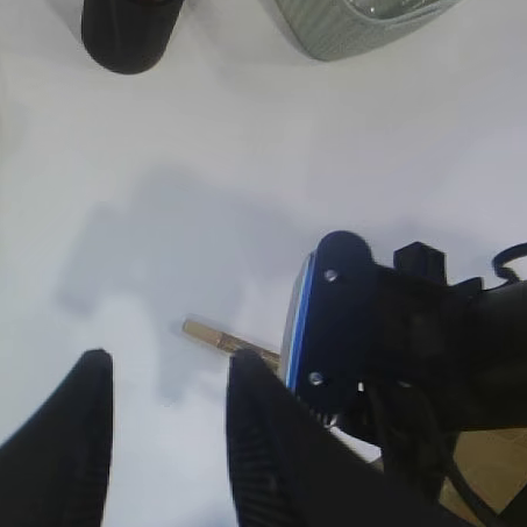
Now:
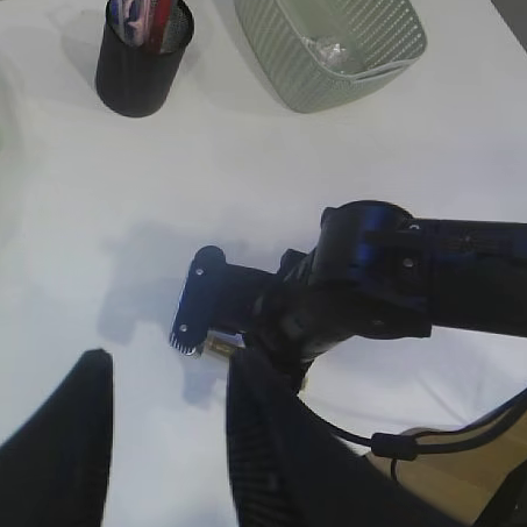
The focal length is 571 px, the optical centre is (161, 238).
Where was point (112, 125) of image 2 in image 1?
[102, 83]
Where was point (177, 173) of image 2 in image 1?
[179, 141]
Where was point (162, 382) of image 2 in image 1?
[166, 383]
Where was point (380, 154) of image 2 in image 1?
[413, 107]
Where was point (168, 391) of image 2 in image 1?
[172, 393]
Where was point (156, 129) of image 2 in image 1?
[154, 88]
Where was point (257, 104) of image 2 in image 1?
[272, 51]
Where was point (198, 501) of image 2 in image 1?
[207, 512]
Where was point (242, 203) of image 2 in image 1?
[254, 173]
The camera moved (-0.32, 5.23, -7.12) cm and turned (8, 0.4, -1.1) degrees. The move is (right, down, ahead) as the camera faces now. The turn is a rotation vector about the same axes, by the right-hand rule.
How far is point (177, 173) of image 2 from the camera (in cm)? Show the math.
Match in image 1: (179, 141)
Lens distortion: small
Without the rotation = (179, 141) rotated by (-8, -0.4, 1.1) degrees = (176, 222)
Shift in y = 222 − 173 = 49 px
Pixels from centre = 222 − 238 = -16 px
Depth = (focal length × move down − pixels from centre × move ahead) / shift = (571 × 5.23 − (-16) × (-7.12)) / 49 = (2986.33 − 113.92) / 49 = 2872.41 / 49 = 58.6 cm
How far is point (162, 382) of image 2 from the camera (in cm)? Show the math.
Match in image 1: (166, 383)
Lens distortion: small
Without the rotation = (166, 383) rotated by (-8, -0.4, 1.1) degrees = (158, 472)
Shift in y = 472 − 382 = 90 px
Pixels from centre = 472 − 238 = 234 px
Depth = (focal length × move down − pixels from centre × move ahead) / shift = (571 × 5.23 − 234 × (-7.12)) / 90 = (2986.33 − (-1666.08)) / 90 = 4652.41 / 90 = 51.7 cm
